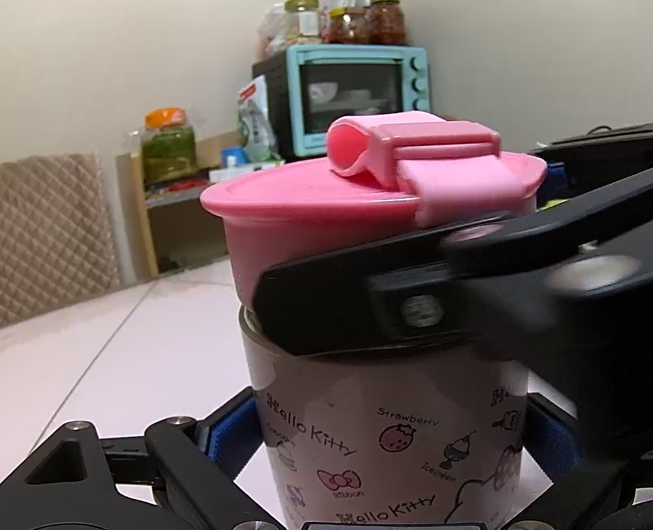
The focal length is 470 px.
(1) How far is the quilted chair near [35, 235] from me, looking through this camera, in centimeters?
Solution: ~95.1 cm
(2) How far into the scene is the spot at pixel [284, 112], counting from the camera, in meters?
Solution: ~1.120 m
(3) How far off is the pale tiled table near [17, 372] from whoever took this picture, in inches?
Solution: ~13.1 in
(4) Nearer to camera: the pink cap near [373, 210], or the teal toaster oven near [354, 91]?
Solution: the pink cap
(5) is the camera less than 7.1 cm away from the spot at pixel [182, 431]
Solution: no
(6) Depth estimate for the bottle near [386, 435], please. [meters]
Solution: ~0.095 m
